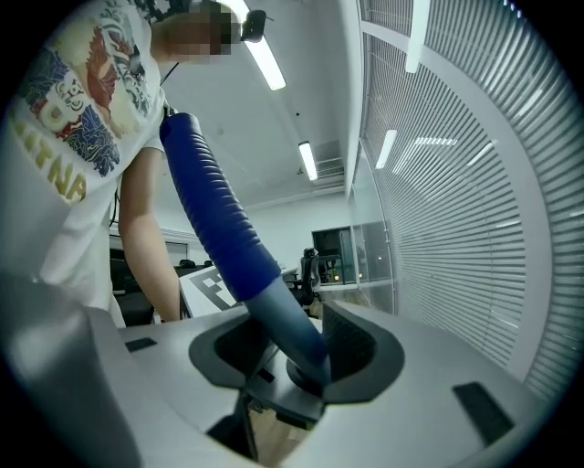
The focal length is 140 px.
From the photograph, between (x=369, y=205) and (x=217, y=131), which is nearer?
(x=369, y=205)

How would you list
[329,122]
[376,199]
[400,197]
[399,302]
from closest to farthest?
[400,197] → [399,302] → [376,199] → [329,122]

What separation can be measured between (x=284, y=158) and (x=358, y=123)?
2407 millimetres

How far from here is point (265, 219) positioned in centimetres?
459.3

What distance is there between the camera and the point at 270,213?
4.586m

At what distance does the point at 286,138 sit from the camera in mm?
2726

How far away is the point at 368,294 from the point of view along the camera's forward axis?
2489 mm

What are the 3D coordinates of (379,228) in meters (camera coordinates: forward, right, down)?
(1.500, 0.998, -0.086)

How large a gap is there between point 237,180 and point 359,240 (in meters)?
3.816

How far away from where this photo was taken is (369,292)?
2.381 m

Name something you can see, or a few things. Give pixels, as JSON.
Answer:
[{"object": "handle", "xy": [218, 218]}]

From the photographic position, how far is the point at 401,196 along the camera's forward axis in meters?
0.868

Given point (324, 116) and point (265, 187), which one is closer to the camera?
point (324, 116)

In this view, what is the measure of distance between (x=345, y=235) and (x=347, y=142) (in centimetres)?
273.5

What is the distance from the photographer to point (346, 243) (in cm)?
417.2

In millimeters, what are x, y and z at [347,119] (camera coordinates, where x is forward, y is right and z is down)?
(1641, 779, -1757)

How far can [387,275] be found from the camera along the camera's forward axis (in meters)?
1.360

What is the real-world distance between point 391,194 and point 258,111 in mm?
2628
